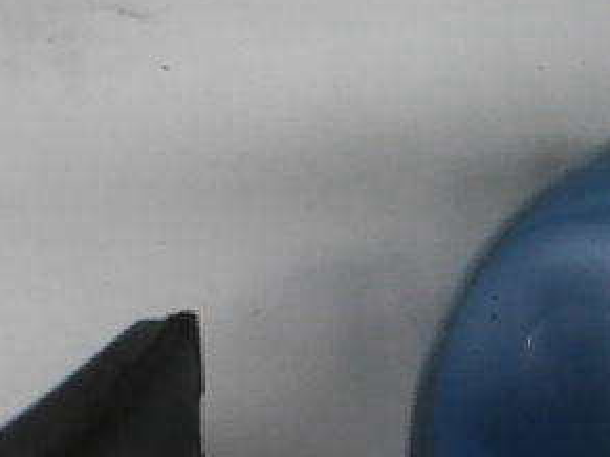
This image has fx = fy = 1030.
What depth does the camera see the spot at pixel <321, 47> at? 0.190 m.
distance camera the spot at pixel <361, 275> 0.189 m.
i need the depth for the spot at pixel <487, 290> 0.187 m.
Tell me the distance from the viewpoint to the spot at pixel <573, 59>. 0.187 m.
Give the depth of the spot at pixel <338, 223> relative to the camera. 0.189 m.
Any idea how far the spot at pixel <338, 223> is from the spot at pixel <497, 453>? 0.050 m.
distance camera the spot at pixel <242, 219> 0.190 m.
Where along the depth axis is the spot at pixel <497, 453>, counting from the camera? 0.187 m.
